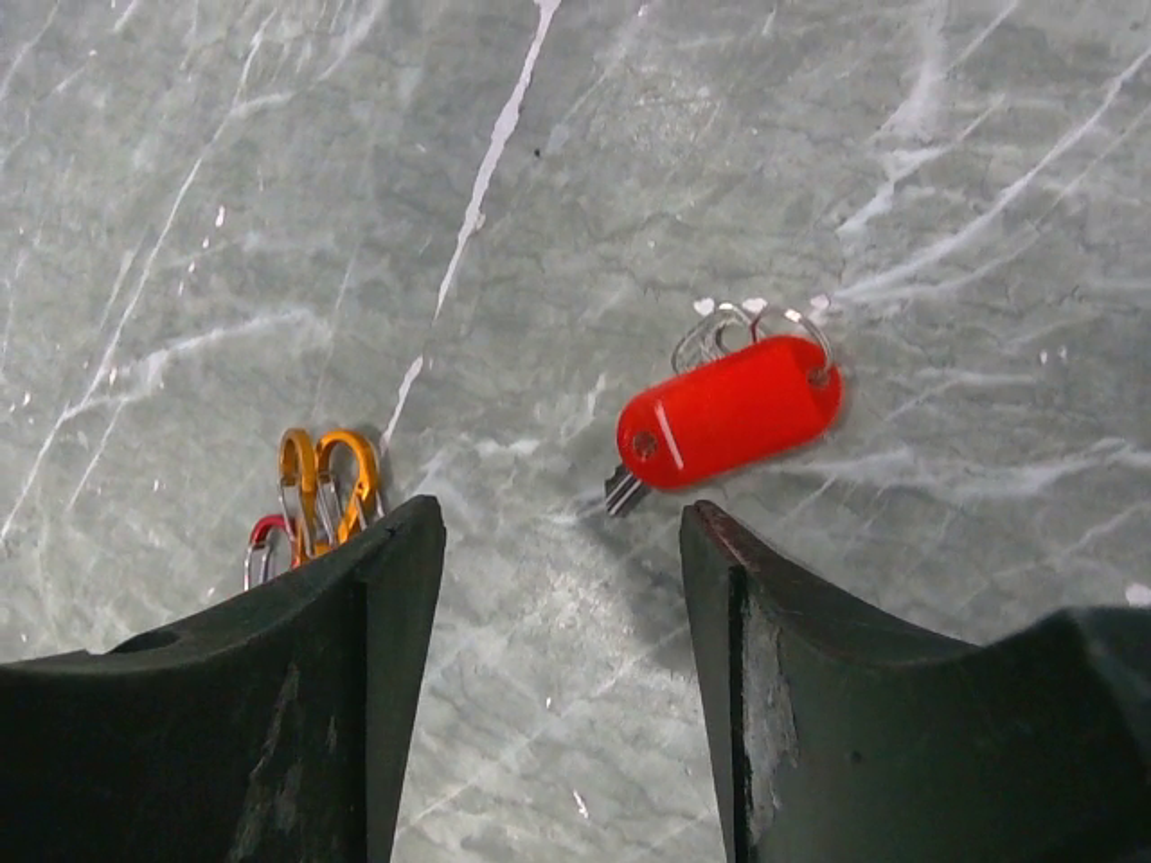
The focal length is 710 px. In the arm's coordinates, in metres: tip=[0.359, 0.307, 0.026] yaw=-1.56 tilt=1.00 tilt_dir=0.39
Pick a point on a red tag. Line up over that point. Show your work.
Red tag: at (758, 403)
Spot straight below the gripper: (610, 500)
Offset right in the image ≈ 0.037 m
Offset up in the image ≈ 0.022 m
Image right, in the arm's axes = (cos(yaw), sin(yaw)) = (cos(-1.56), sin(-1.56)) = (0.011, -1.000)
Image up, in the arm's axes = (-sin(yaw), cos(yaw)) = (1.000, 0.011)
Move = offset right × image right + offset up × image up = 0.037 × (0.011, -1.000) + 0.022 × (1.000, 0.011) = (0.022, -0.037) m
Goal = tip + move = (0.359, 0.307) + (0.022, -0.037) = (0.381, 0.270) m
Distance to move = √(0.022² + (-0.037)²) = 0.043 m
Lined up to begin with (within 0.02 m)? 0.043 ≥ 0.02, so no
